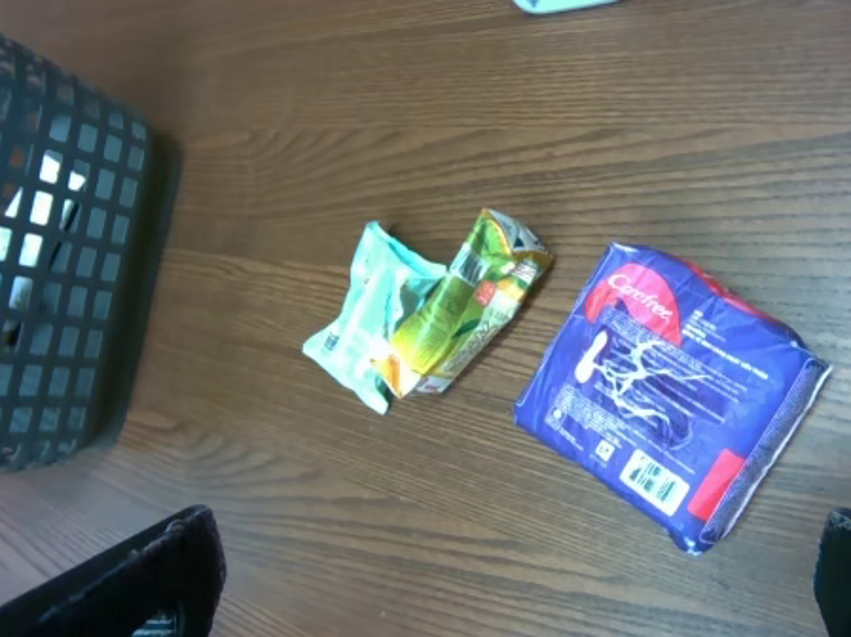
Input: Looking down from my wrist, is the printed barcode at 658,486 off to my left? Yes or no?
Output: No
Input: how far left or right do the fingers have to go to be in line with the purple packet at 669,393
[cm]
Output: To line the gripper up with the purple packet at 669,393, it needs to move 7.8 cm to the right.
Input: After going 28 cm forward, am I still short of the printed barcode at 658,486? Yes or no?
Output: No
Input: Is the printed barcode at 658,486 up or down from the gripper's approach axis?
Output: In gripper coordinates, pointing straight at the printed barcode at 658,486 requires the gripper to move down.
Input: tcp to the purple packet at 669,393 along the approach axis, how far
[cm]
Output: The remaining forward travel before the fingers are even with the purple packet at 669,393 is 20.0 cm.
